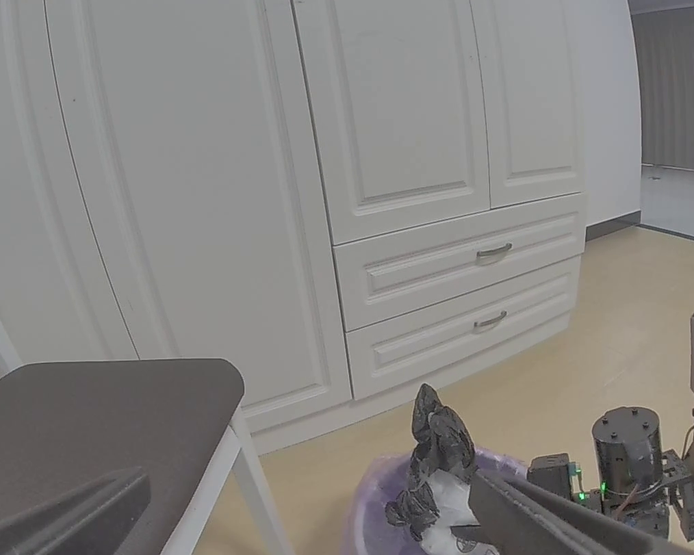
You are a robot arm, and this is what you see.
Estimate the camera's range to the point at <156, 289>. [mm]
I'd estimate 552 millimetres.

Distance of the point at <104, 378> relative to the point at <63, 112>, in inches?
~16.6 inches

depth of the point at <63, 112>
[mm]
417 millimetres, roughly.

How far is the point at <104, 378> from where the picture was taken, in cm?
Maybe 31.4 centimetres.

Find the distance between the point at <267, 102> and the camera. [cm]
About 54.6 centimetres.

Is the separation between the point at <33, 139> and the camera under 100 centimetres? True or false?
true

